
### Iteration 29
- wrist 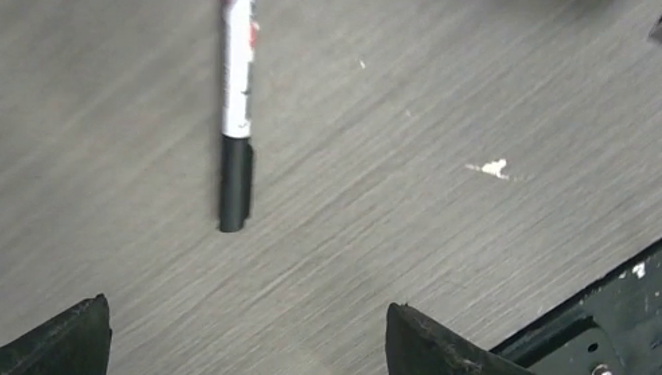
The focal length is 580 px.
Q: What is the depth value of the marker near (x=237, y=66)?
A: approximately 219mm

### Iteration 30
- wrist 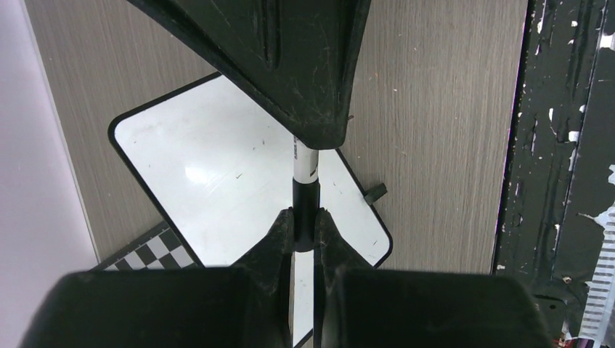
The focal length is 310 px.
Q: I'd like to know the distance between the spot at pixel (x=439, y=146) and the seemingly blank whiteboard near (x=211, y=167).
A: approximately 268mm

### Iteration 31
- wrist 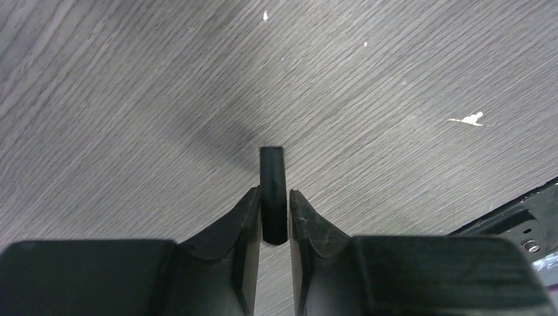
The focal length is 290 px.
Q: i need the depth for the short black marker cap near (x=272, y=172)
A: approximately 123mm

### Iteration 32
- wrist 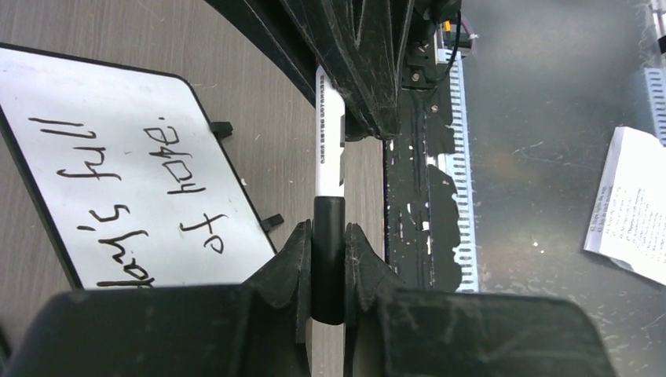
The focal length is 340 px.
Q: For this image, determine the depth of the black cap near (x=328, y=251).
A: approximately 107mm
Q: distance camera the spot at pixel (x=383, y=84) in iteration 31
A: approximately 138mm
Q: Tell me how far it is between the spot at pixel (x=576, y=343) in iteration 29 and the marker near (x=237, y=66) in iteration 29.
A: approximately 242mm
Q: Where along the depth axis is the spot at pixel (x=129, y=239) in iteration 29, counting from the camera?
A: approximately 241mm
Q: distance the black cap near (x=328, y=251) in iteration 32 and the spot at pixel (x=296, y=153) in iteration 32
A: approximately 373mm
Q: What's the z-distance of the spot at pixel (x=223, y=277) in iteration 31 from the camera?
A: approximately 64mm
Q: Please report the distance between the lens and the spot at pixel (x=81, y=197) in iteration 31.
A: approximately 156mm
